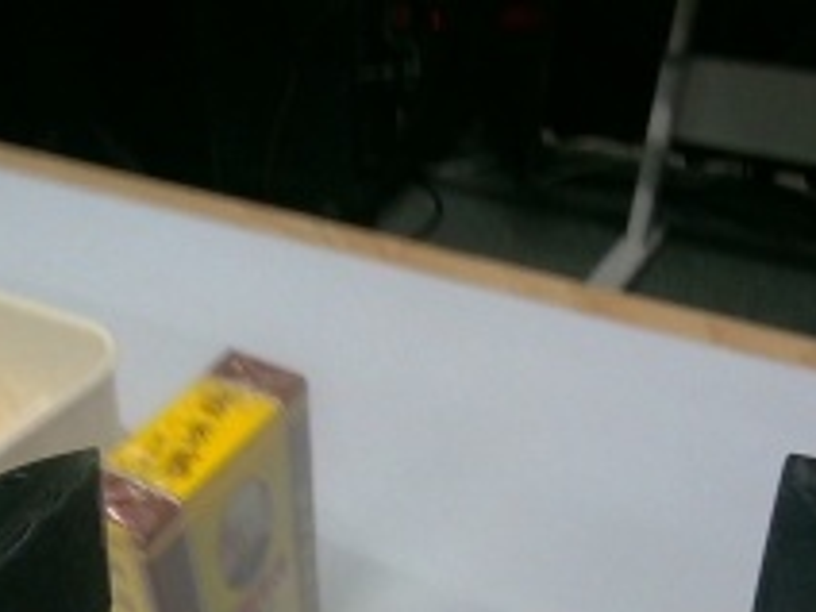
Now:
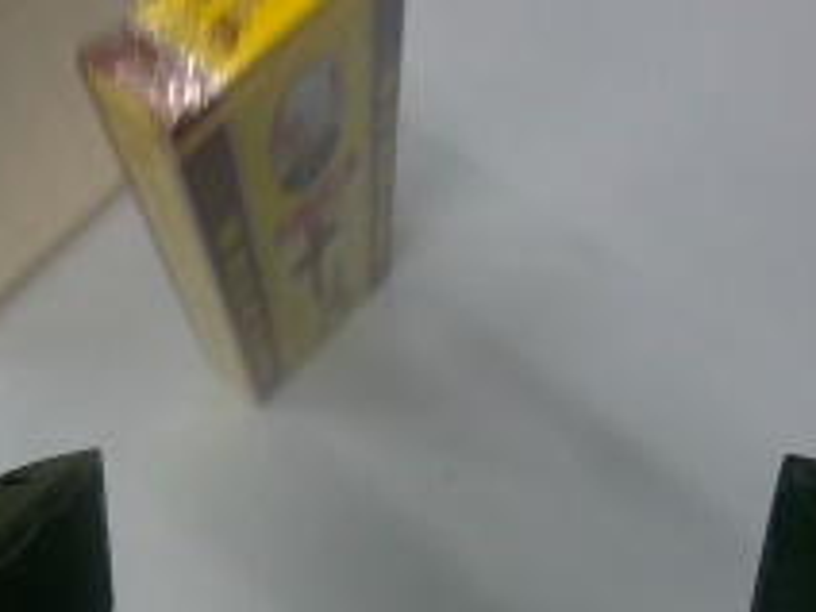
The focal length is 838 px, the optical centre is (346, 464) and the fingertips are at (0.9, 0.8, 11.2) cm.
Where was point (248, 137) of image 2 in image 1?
[201, 541]
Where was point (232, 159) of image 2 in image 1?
[189, 561]
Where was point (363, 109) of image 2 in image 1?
[287, 518]
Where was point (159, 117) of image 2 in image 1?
[133, 527]
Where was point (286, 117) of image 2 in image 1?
[229, 523]
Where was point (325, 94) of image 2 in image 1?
[257, 504]
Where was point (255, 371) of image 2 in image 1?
out of view
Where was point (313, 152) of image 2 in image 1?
[251, 553]
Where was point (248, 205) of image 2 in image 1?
[201, 601]
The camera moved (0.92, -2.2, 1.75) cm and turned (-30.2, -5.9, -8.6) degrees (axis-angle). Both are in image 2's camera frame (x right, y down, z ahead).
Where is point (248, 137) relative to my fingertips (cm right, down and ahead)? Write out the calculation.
Same point in image 1: (201, 541)
Lens distortion: small
Corrected for the turn = (201, 541) rotated by (30.2, 5.9, 8.6) degrees = (305, 58)
Shift in y = 58 − 137 = -79 px
Pixels from centre = 58 − 464 = -406 px
Depth = (focal length × move down − pixels from centre × move ahead) / shift = (838 × (-2.2) − (-406) × 1.75) / (-79) = (-1843.6 − (-710.5)) / (-79) = -1133.1 / (-79) = 14.3 cm
Right of the camera = (x − centre x) × depth / focal length = (248 − 346) × 14.3 / 838 = -1.7 cm
Down from the camera = (y − centre y) × depth / focal length = (137 − 464) × 14.3 / 838 = -5.6 cm
Offset = (right, down, depth) − fingertips = (-1.7, -5.6, 14.3) − (0.9, 0.8, 11.2) = (-2.6, -6.4, 3.1) cm
Between the fingers? no
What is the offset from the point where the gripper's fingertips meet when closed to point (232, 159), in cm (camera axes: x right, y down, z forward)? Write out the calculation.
Same point in image 1: (189, 561)
Lens distortion: small
Corrected for the turn = (189, 561) rotated by (30.2, 5.9, 8.6) degrees = (291, 80)
Shift in y = 80 − 159 = -79 px
Pixels from centre = 80 − 464 = -384 px
Depth = (focal length × move down − pixels from centre × move ahead) / shift = (838 × (-2.2) − (-384) × 1.75) / (-79) = (-1843.6 − (-672)) / (-79) = -1171.6 / (-79) = 14.8 cm
Right of the camera = (x − centre x) × depth / focal length = (232 − 346) × 14.8 / 838 = -2.0 cm
Down from the camera = (y − centre y) × depth / focal length = (159 − 464) × 14.8 / 838 = -5.4 cm
Offset = (right, down, depth) − fingertips = (-2.0, -5.4, 14.8) − (0.9, 0.8, 11.2) = (-2.9, -6.2, 3.6) cm
Between the fingers? no
